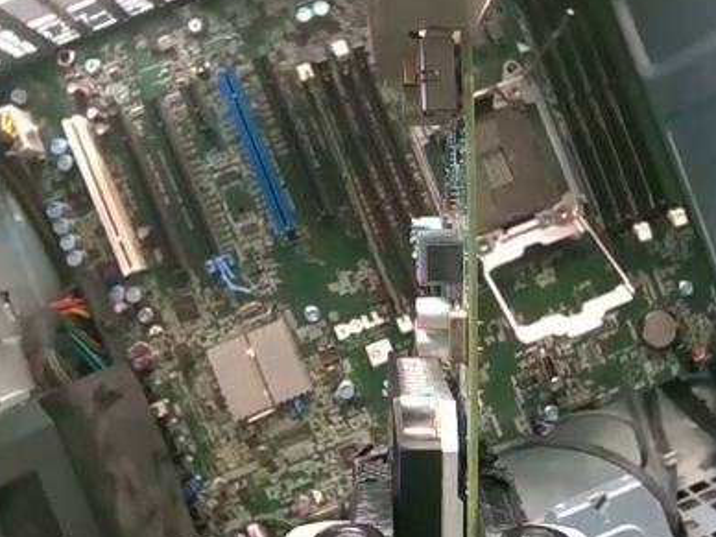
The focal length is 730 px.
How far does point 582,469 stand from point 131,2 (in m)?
0.345

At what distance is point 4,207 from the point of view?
36.8 cm

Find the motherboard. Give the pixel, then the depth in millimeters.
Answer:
[286,272], 392 millimeters

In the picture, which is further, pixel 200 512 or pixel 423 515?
pixel 200 512

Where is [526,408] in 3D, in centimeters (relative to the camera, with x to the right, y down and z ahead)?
(9.2, 7.6, 39.3)

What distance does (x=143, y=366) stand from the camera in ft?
1.263

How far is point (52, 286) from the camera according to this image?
0.379m

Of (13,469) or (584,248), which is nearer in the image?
(13,469)

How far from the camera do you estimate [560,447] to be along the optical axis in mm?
376

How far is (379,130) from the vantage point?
38.6 centimetres

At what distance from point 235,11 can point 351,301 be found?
0.166m

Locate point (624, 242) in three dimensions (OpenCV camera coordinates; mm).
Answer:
(139, -14, 372)

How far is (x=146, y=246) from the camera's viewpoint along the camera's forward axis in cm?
39.1

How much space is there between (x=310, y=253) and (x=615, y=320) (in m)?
0.170

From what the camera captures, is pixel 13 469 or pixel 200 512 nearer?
pixel 13 469

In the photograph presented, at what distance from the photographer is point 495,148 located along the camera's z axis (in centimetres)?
38.7

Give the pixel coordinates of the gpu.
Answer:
(434, 417)

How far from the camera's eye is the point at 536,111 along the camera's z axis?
38.7cm

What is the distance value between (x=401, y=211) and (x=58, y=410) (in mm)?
192
